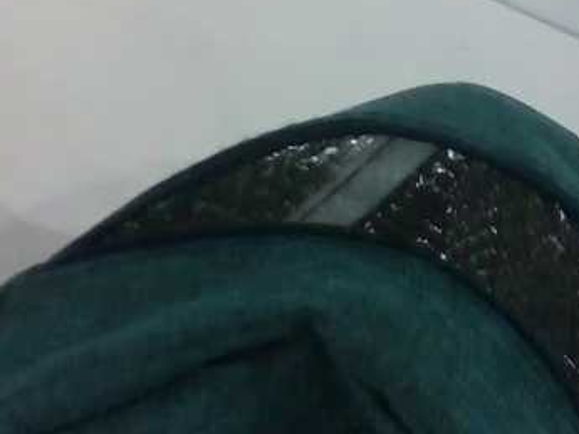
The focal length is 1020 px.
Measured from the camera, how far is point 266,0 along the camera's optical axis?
47.7 centimetres

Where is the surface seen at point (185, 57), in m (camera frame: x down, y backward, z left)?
(-0.064, -0.417, 0.042)

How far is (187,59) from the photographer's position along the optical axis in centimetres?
41.7

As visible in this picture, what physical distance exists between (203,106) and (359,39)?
14.6cm

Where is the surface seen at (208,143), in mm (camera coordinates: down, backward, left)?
(-29, -409, 32)

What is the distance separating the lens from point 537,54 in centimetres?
71.3

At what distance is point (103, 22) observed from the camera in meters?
0.388

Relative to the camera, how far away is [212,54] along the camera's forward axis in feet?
1.414

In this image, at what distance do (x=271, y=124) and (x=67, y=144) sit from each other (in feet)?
0.387

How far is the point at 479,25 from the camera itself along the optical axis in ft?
2.143

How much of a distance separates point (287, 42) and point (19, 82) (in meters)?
0.164

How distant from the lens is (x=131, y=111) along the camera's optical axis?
1.250ft

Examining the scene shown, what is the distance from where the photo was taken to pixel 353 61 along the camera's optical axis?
0.520 metres

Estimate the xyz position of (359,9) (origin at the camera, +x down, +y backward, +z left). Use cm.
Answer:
(-10.9, -54.3, -3.7)

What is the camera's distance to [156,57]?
403 mm
